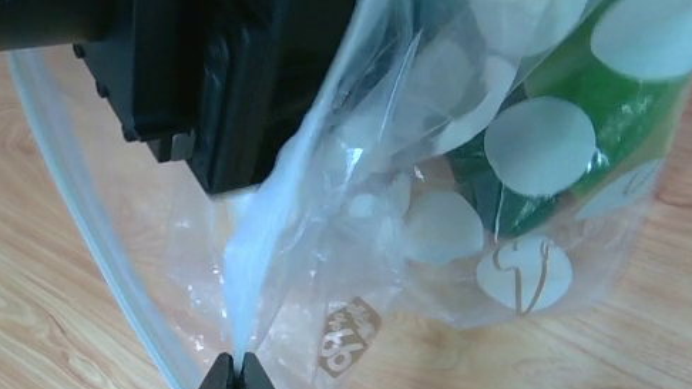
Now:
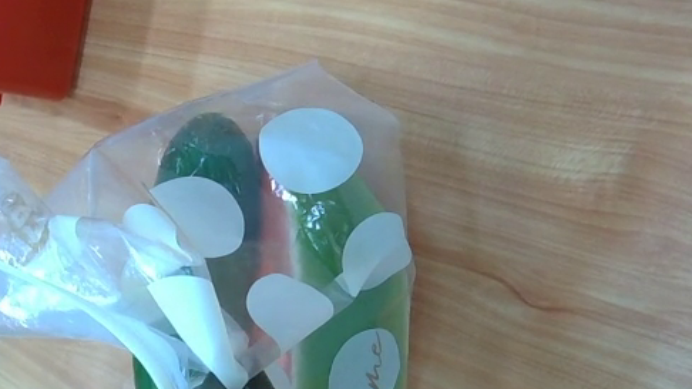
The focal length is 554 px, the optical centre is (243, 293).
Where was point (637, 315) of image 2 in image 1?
out of view
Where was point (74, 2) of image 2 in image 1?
out of view
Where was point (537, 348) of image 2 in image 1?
[668, 247]
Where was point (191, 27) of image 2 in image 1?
out of view
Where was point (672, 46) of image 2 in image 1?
out of view
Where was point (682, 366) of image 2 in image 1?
out of view
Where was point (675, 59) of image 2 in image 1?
out of view
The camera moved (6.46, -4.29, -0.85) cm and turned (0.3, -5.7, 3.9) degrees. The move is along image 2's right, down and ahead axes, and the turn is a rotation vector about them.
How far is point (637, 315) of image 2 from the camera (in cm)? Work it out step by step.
Same point in image 1: out of view, so can't triangulate
Depth ≈ 16.3 cm
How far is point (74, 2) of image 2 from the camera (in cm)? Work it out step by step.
Same point in image 1: out of view, so can't triangulate
Depth ≈ 24.8 cm
